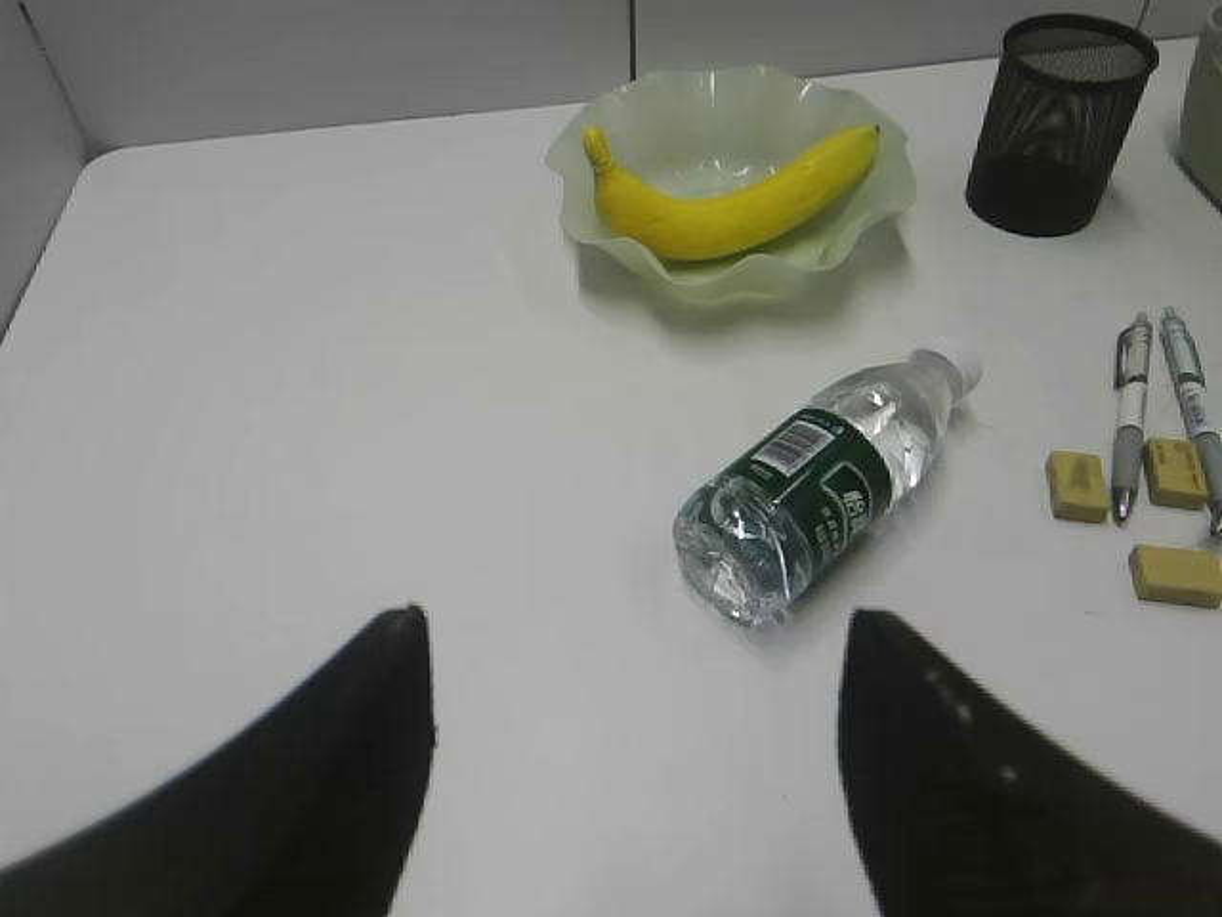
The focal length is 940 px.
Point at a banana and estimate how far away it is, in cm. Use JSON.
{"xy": [676, 228], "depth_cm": 53.3}
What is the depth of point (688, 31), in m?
0.681
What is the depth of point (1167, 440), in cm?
44.1
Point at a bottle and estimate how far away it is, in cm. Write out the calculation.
Position in the image: (770, 524)
Opposite edges: (783, 423), (881, 515)
Span in pixels = sqrt((881 - 783)^2 + (515 - 423)^2) = 134 px
True span ≈ 5.6 cm
Distance from the camera = focal length * true span / span in pixels = 940 * 5.6 / 134 = 39.3 cm
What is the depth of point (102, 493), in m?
0.461
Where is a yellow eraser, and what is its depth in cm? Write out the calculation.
Position in the image: (1075, 472)
Opposite edges: (1077, 453), (1077, 520)
Span in pixels = 520 - 453 = 67 px
True span ≈ 3.2 cm
Distance from the camera = focal length * true span / span in pixels = 940 * 3.2 / 67 = 44.9 cm
